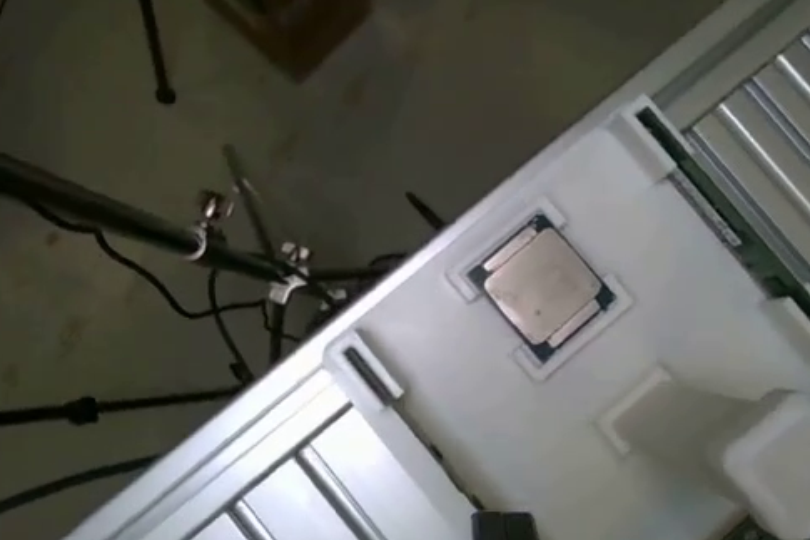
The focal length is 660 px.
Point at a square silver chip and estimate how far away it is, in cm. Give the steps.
Location: (543, 286)
Edges: (509, 321), (582, 259)
Apparent size = √((582 − 509)² + (321 − 259)²) = 96 px
Actual size ≈ 4.3 cm
Depth = focal length × actual size / apparent size = 660 × 4.3 / 96 = 29.6 cm
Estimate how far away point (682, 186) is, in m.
0.30
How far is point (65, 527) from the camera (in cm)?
111.2
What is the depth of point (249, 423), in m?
0.31
